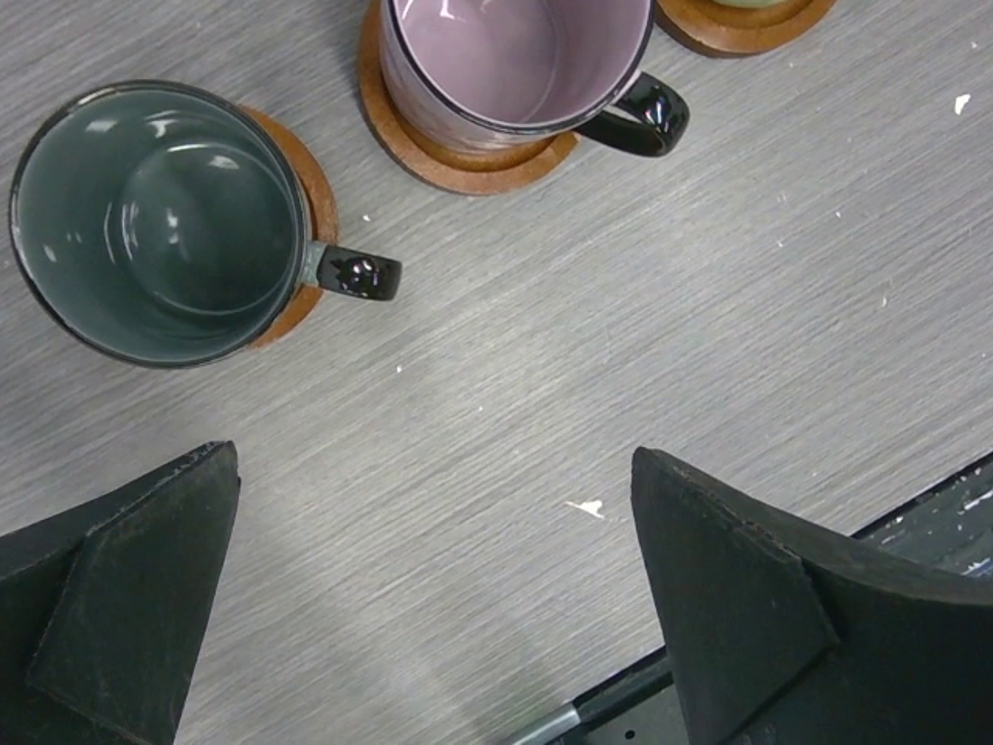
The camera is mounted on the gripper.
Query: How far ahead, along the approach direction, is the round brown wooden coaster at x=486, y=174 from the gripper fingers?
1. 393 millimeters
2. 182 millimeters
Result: 2
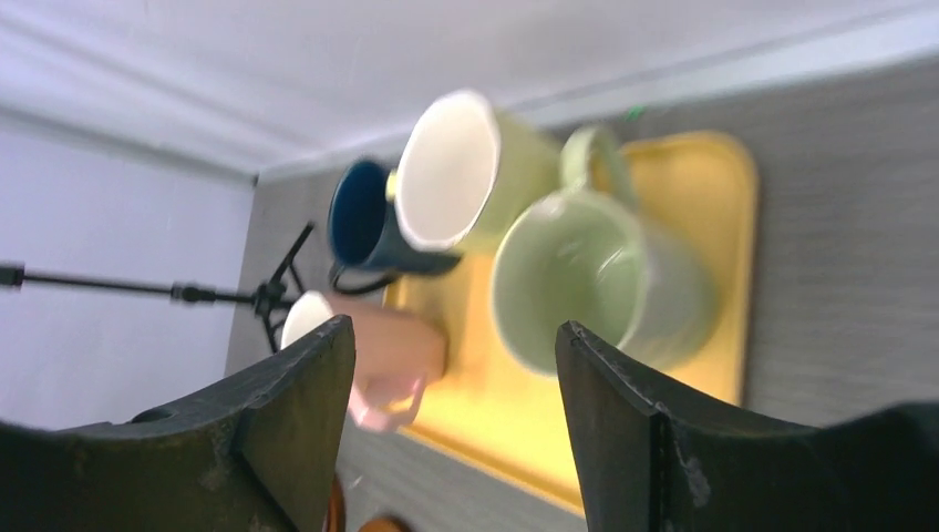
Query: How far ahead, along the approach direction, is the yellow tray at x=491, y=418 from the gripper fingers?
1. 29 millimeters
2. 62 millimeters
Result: 2
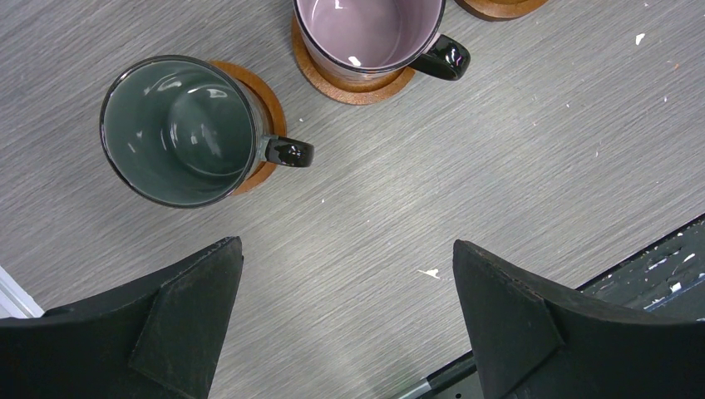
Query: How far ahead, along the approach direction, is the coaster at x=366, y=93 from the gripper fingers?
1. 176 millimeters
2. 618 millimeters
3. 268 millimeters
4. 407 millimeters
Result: 1
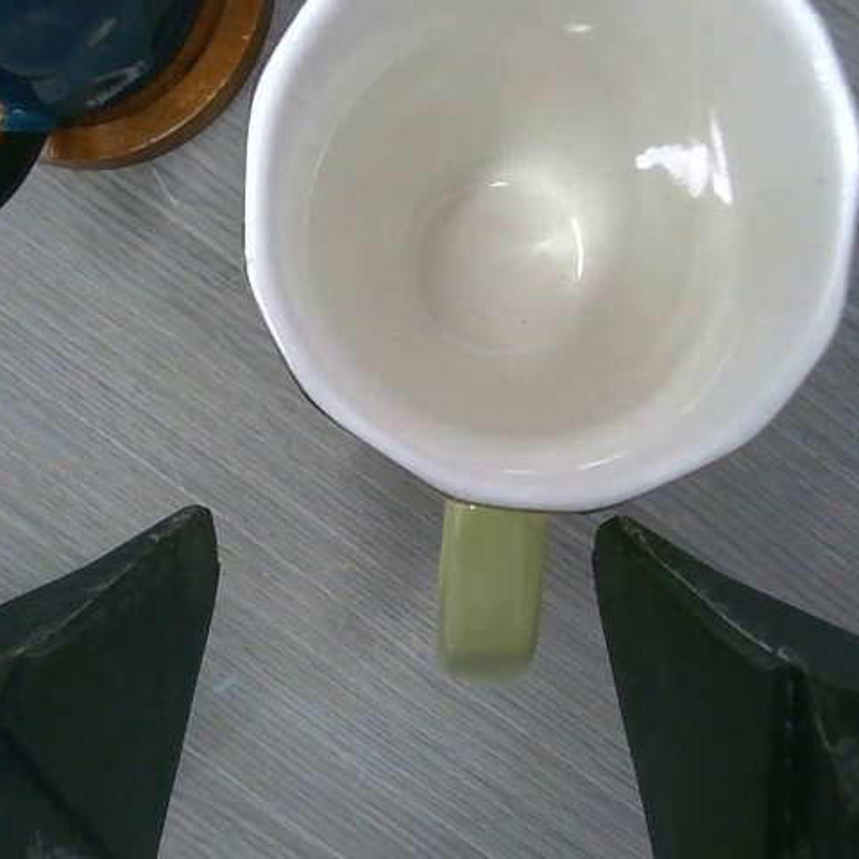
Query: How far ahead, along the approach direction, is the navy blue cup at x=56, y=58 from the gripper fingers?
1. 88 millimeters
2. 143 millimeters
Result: 1
